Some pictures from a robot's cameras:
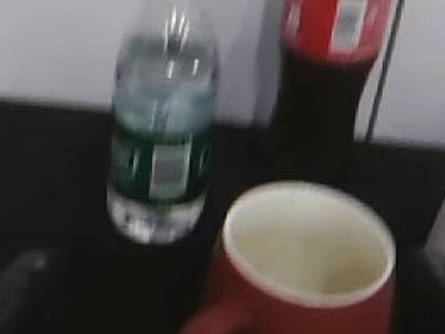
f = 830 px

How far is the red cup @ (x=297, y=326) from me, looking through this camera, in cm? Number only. 35
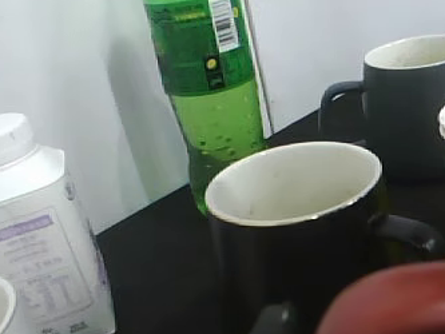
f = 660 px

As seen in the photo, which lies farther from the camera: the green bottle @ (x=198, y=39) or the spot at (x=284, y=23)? spot at (x=284, y=23)
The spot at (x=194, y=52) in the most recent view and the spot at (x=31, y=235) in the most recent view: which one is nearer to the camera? spot at (x=31, y=235) in the most recent view
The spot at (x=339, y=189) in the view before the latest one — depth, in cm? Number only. 55
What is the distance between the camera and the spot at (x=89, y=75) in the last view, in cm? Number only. 47
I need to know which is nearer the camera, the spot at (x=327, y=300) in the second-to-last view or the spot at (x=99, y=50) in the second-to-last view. spot at (x=327, y=300) in the second-to-last view
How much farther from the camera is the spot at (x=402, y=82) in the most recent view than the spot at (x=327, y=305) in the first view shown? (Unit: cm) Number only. 7
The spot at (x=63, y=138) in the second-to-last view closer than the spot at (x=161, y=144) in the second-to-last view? no
